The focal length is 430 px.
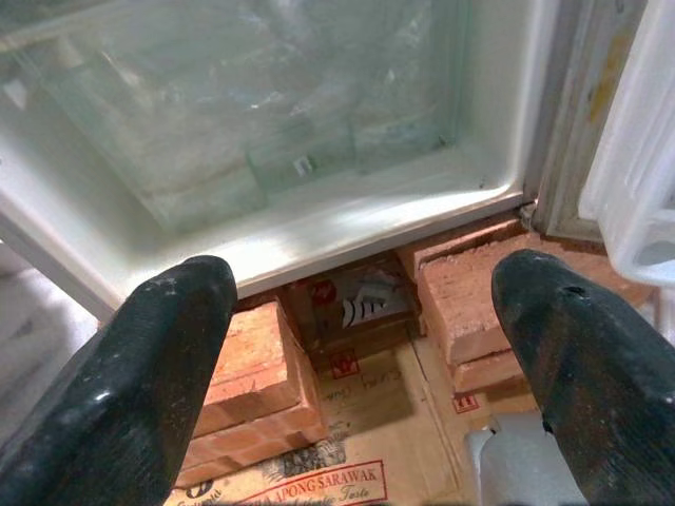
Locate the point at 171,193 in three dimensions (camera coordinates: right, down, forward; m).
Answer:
(-0.172, -0.060, 0.445)

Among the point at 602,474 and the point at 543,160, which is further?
the point at 543,160

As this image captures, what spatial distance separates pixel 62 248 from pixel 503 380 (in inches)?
17.69

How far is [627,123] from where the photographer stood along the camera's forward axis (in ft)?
0.913

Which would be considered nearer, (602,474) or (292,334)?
(602,474)

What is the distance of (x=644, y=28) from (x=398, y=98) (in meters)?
0.219

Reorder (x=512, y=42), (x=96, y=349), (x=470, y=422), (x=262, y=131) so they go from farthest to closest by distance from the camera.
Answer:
(x=470, y=422), (x=262, y=131), (x=512, y=42), (x=96, y=349)

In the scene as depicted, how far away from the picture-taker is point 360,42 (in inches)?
14.93

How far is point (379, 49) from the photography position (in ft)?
1.272

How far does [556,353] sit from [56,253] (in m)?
0.377

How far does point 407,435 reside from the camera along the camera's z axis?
52.0 centimetres

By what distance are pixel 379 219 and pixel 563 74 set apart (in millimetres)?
197

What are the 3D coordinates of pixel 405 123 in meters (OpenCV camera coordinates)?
(0.070, -0.135, 0.454)

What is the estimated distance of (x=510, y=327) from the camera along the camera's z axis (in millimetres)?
93

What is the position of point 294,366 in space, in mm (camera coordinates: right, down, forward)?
(-45, 118, 445)

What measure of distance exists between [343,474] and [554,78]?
461 mm

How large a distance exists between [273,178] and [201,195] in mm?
77

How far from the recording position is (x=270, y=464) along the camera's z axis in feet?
1.736

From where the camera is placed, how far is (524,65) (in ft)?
1.107

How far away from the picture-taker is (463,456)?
493 mm

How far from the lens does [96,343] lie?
0.206 ft

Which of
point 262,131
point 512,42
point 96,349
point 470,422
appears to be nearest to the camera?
point 96,349

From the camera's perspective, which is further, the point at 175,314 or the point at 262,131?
the point at 262,131
